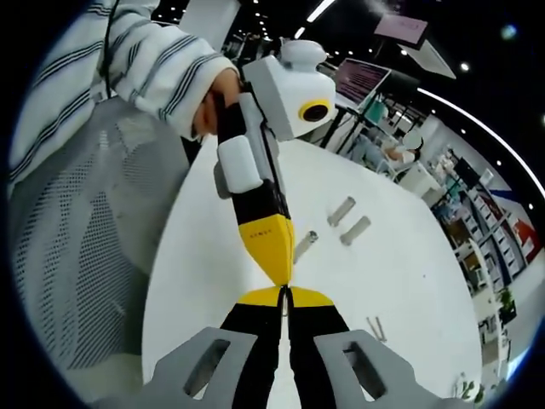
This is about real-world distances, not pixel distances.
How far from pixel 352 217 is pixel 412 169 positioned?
132.75 inches

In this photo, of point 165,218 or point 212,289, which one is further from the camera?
point 165,218

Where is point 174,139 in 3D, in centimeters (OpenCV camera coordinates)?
(-17.4, -11.3, 24.2)

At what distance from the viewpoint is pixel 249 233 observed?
4.08 inches

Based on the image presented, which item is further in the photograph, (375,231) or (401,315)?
(375,231)

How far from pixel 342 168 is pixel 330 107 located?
0.463 m

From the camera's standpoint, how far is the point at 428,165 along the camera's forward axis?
3728 mm

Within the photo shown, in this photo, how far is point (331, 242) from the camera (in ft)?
1.000

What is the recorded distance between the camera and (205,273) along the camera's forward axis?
0.615 ft

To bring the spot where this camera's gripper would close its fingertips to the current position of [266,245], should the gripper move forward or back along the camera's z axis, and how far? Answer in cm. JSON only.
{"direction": "back", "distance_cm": 2.2}

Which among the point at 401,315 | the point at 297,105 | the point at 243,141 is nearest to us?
the point at 243,141

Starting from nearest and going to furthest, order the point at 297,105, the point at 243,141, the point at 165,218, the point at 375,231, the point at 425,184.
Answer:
the point at 243,141, the point at 297,105, the point at 165,218, the point at 375,231, the point at 425,184

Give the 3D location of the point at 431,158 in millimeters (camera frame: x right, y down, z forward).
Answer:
(4333, -1449, 3711)

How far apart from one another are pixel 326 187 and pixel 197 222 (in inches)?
12.07

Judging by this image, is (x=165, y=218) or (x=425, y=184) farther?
(x=425, y=184)

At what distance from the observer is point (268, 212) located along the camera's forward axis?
0.333 ft

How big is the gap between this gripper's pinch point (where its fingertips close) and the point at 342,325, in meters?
0.071

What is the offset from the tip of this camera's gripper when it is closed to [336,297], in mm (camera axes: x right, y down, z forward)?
(77, 68, 105)

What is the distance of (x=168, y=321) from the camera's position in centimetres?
13.1

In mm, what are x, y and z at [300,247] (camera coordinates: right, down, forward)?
(24, 49, 222)

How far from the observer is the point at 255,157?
100 mm

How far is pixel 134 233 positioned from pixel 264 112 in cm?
19.9

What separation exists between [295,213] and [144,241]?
9.70 inches

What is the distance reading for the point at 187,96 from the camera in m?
0.122

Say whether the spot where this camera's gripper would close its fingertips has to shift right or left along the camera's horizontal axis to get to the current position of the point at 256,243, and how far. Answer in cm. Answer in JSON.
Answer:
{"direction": "left", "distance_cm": 1.8}

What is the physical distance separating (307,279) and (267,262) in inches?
6.03

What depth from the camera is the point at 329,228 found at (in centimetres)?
32.8
